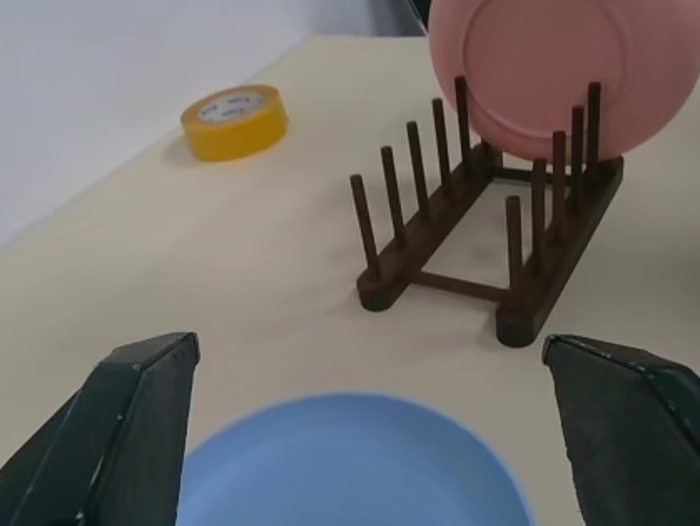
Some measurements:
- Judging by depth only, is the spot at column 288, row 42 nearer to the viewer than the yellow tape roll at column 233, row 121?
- no
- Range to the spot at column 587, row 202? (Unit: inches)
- 17.9 inches
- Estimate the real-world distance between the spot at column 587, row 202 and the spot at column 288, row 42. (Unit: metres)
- 0.550 metres
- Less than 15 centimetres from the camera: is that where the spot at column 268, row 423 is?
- no
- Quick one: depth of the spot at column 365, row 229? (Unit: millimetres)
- 408 millimetres
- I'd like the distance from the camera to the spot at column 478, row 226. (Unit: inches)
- 19.0 inches
